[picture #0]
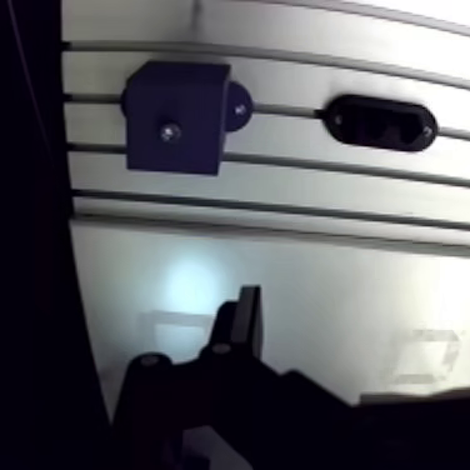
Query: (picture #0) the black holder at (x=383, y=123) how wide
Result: ~45 mm
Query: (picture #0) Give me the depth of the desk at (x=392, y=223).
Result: ~486 mm
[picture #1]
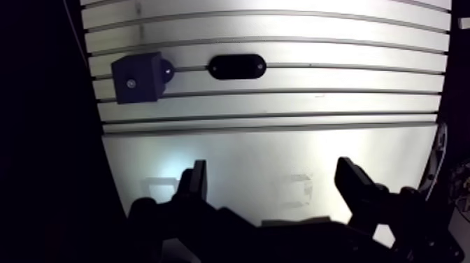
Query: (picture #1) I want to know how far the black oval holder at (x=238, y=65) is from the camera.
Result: ~470 mm
